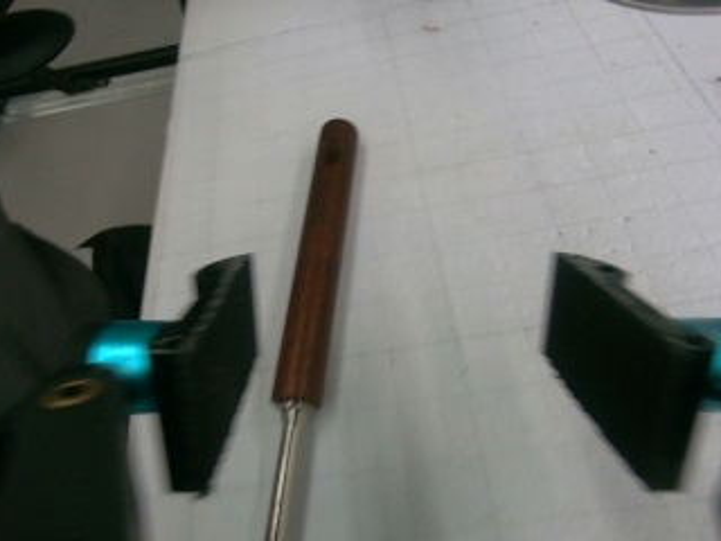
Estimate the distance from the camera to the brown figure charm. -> Not in view
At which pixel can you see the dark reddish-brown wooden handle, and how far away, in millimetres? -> (x=318, y=264), 182 mm
